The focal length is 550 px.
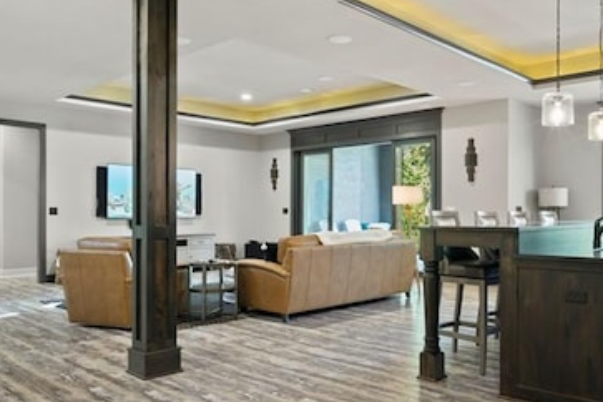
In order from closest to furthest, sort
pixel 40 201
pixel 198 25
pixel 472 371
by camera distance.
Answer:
pixel 472 371, pixel 198 25, pixel 40 201

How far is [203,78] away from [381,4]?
4.13 m

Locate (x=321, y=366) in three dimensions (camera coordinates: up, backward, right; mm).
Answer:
(-1178, -3897, 154)

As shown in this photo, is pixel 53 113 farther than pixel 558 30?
Yes

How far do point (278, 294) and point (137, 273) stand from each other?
186cm

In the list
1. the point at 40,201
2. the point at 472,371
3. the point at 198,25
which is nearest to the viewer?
the point at 472,371

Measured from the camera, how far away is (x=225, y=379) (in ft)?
12.1

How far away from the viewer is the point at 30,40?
5550 millimetres

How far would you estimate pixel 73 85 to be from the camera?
24.5ft

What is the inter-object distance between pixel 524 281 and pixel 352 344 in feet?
6.17

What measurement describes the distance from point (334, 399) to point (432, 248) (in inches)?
45.0

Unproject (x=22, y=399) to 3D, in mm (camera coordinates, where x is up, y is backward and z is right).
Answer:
(-1166, -3451, -1606)

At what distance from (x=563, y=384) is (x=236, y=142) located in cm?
934

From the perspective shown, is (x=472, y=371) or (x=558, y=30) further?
(x=558, y=30)

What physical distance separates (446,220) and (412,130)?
3379 millimetres

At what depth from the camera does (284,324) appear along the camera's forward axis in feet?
17.6

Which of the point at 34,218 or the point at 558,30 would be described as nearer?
the point at 558,30

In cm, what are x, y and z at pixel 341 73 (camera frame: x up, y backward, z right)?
(180, -784, 60)

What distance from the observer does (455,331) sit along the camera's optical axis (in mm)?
3995

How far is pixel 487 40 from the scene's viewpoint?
6043 millimetres

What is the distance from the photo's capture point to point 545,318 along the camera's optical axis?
2890 millimetres

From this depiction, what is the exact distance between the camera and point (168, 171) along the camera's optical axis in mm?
3939

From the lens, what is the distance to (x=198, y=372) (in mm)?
3866
